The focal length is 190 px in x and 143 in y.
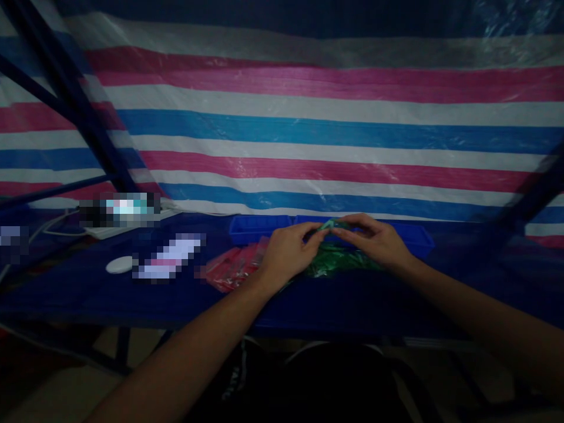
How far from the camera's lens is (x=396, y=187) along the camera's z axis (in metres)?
0.57

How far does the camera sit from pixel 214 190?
0.61 metres

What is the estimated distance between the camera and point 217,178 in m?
0.59

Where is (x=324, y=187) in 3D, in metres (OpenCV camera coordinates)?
(0.131, -0.097, 0.582)

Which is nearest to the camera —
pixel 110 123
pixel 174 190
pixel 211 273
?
pixel 211 273

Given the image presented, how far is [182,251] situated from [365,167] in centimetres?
56.5

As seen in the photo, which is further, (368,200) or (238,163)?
(368,200)

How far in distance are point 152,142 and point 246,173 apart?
27.2 cm

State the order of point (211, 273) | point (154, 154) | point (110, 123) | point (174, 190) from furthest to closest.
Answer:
1. point (174, 190)
2. point (154, 154)
3. point (110, 123)
4. point (211, 273)

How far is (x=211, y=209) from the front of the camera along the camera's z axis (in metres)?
0.64

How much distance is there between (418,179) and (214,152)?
1.904 ft

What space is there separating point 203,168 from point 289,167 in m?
0.25

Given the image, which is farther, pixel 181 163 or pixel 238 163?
pixel 181 163

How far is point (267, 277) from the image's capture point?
0.26 metres

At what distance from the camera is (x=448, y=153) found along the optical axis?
499 millimetres

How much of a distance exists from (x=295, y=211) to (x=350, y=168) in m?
0.23

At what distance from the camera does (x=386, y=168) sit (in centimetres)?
54.8

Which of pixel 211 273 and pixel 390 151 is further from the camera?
pixel 390 151

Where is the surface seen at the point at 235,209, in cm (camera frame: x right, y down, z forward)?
(-15.7, -1.1, 64.6)

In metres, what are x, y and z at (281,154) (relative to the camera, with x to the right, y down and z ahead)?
(0.000, -0.208, 0.531)

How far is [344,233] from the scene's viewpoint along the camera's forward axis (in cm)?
32.1

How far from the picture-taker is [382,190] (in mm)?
581

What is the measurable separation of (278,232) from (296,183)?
31.8 cm
